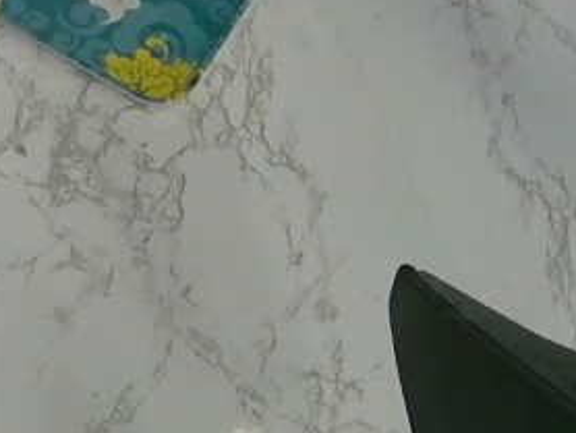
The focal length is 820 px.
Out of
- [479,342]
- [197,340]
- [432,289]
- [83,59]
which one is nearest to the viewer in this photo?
[479,342]

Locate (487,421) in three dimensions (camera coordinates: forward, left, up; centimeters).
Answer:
(11.0, -2.5, -2.6)

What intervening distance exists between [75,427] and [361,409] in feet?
0.464

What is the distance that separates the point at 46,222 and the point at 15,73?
0.085 meters

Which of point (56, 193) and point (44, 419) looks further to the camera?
point (56, 193)

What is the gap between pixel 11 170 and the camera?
1.300 ft

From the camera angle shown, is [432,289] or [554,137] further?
[554,137]

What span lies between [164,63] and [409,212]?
6.18 inches

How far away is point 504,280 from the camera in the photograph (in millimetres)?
464

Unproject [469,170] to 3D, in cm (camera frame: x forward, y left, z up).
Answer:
(48.1, -10.1, 2.6)

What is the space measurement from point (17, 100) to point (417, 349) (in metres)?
0.327

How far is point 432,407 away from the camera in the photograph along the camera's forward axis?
131 millimetres

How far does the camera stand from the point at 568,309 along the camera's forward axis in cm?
47.1

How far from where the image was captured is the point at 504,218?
47.7 cm

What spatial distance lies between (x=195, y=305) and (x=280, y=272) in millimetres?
49

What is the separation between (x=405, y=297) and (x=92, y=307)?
0.886 ft

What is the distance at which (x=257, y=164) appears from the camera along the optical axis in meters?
0.441

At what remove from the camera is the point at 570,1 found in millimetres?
549

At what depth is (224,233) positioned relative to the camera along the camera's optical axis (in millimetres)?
421

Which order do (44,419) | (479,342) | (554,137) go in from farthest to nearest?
(554,137), (44,419), (479,342)

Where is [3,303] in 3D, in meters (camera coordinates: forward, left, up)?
(0.374, 0.136, -0.042)

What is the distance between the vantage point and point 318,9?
48.7 centimetres

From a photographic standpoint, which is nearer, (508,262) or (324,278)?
(324,278)
